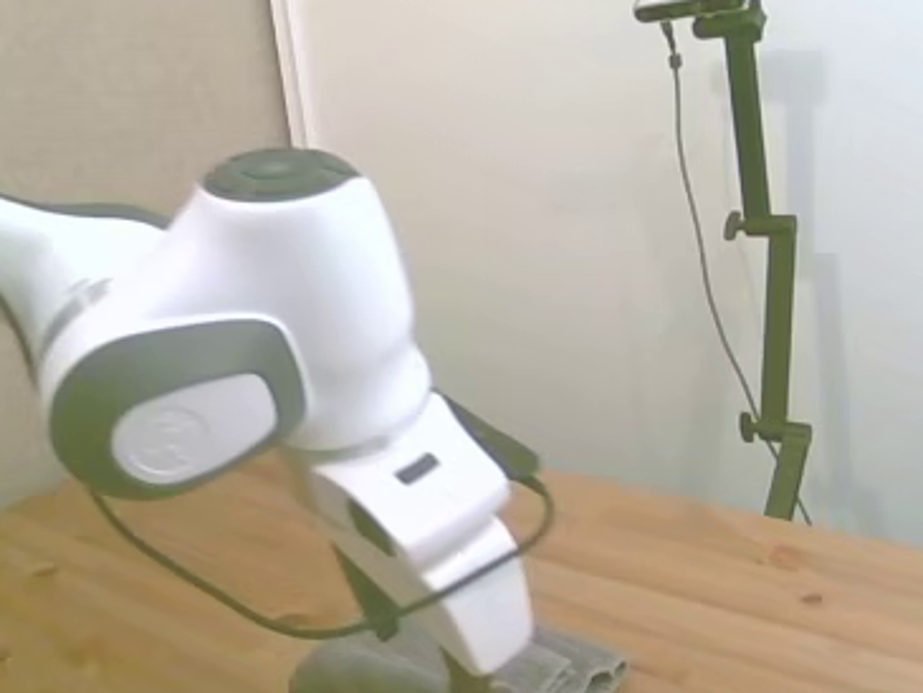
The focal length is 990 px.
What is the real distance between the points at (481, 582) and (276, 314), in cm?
16.0
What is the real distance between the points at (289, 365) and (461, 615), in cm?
14.5
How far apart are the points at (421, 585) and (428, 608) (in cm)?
1.5
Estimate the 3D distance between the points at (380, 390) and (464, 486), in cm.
5.9
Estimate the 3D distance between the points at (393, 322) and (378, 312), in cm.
1.2
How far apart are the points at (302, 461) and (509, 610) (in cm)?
12.2
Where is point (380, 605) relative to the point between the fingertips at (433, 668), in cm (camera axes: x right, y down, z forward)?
-3.3, -3.4, 1.5
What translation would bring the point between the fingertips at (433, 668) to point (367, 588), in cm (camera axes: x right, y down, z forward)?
-4.1, -4.9, 0.4
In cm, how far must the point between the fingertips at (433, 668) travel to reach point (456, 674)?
7.7
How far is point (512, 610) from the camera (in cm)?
47.7
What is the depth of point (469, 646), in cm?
47.2
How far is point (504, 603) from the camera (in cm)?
47.3
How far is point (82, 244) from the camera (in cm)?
49.6
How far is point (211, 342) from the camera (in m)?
0.415
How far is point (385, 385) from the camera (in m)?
0.467
